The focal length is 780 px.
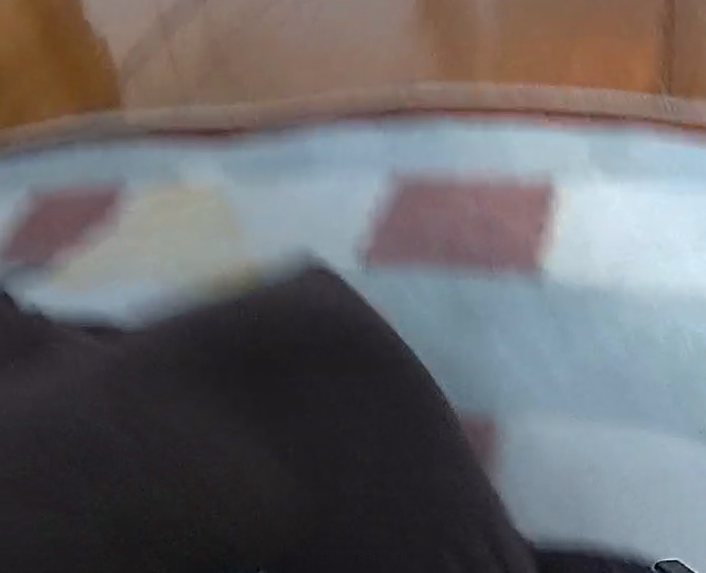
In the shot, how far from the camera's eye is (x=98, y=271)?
13.08 inches

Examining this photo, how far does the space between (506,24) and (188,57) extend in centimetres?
19.8

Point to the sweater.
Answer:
(39,448)

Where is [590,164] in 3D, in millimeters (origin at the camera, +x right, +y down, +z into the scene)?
(93, -50, 304)

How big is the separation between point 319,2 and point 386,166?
0.211 meters

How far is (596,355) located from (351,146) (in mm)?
161

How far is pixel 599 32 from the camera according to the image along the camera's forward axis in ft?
1.280

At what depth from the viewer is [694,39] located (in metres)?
0.368

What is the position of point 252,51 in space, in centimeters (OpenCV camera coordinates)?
(-6.2, -14.2, 46.2)

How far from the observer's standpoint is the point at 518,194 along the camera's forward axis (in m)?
0.300

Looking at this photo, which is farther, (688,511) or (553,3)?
(553,3)

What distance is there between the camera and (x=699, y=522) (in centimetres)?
18.7

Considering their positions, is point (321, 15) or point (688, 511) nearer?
point (688, 511)

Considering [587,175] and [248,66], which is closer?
[587,175]

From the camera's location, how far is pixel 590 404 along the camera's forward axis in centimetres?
22.3

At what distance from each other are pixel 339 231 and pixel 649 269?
0.388 feet

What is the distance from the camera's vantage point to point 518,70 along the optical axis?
375mm

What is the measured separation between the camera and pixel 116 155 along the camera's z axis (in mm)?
407
